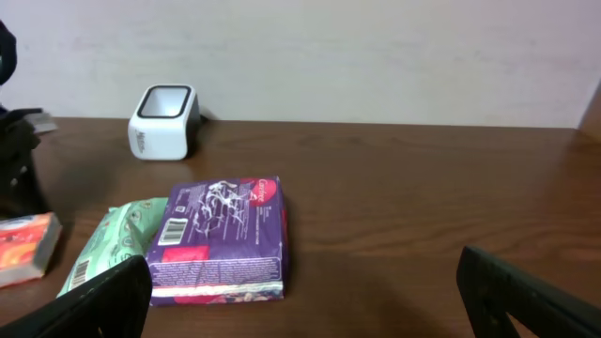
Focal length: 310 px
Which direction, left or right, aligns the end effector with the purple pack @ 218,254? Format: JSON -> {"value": "left"}
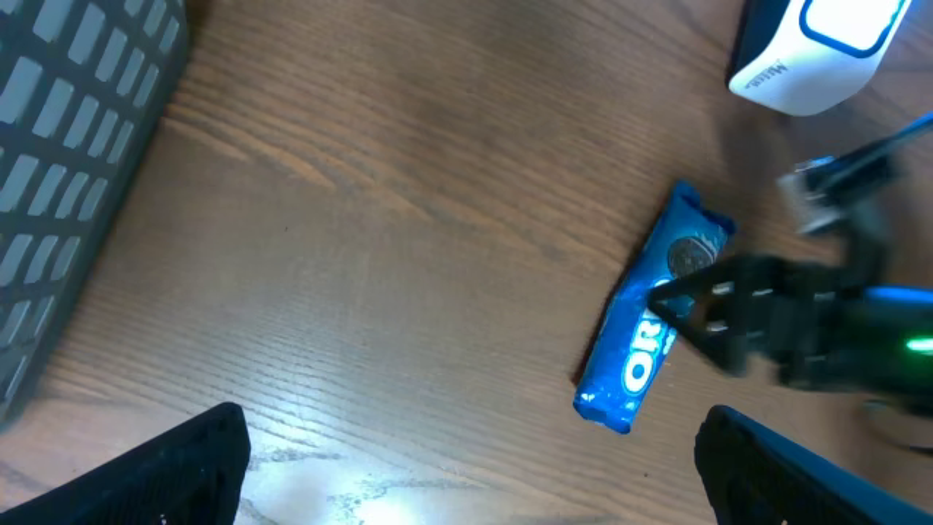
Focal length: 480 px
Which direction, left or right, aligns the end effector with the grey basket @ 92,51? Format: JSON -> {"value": "left"}
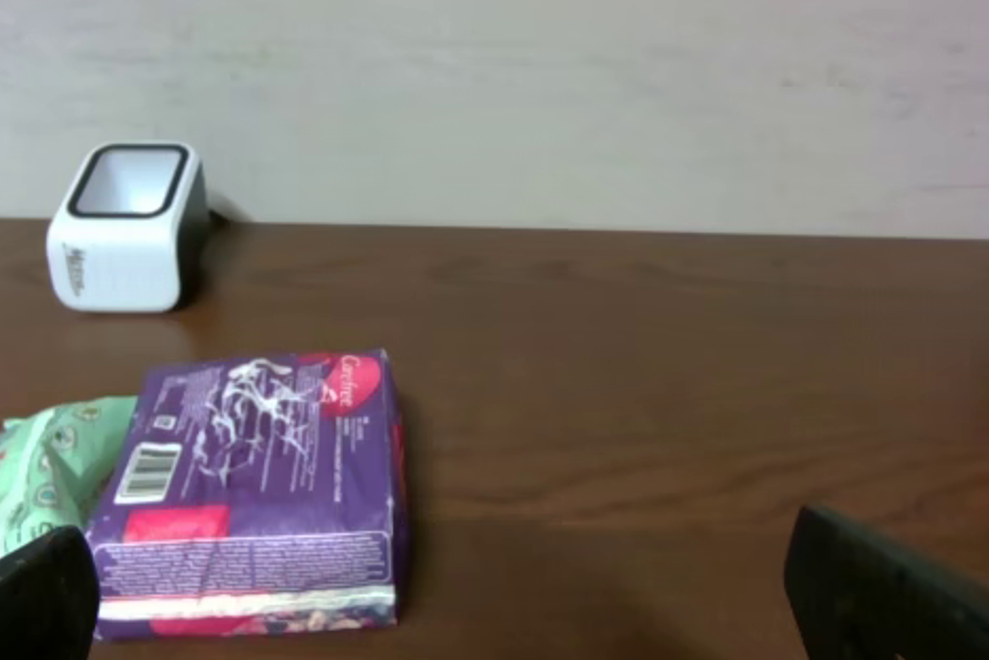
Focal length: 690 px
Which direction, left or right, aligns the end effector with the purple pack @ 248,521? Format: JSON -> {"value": "left"}
